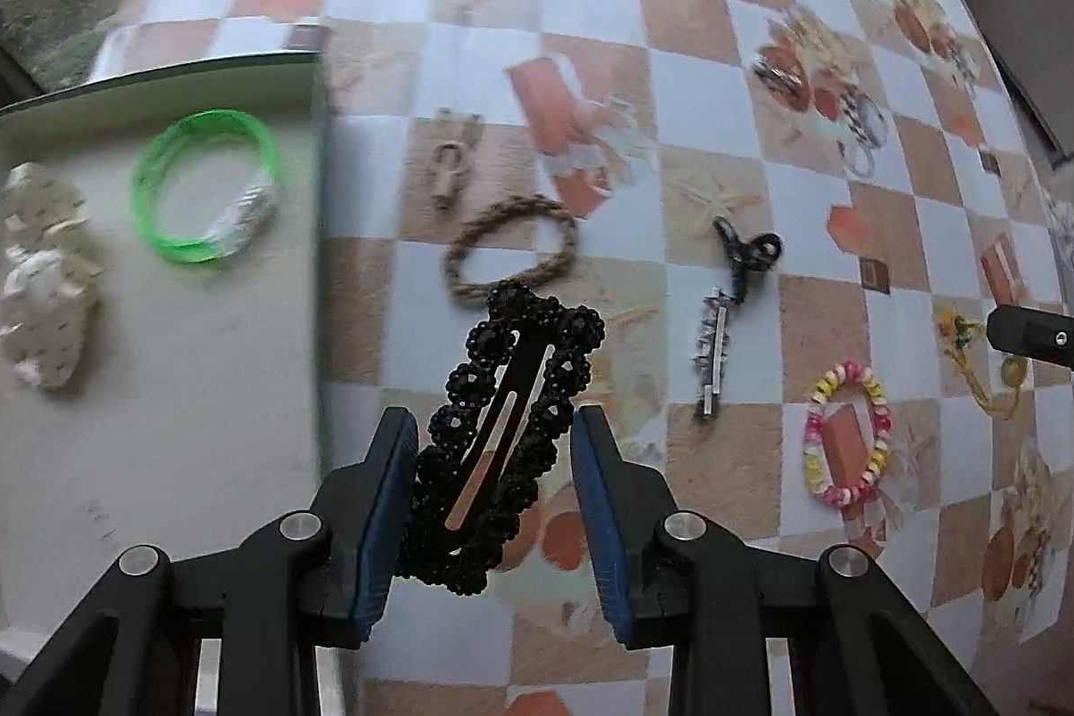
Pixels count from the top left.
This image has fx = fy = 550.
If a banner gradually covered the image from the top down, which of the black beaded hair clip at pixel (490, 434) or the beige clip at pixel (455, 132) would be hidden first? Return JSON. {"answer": "the beige clip"}
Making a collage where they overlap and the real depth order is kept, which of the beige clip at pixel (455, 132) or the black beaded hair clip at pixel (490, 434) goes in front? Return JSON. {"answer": "the black beaded hair clip"}
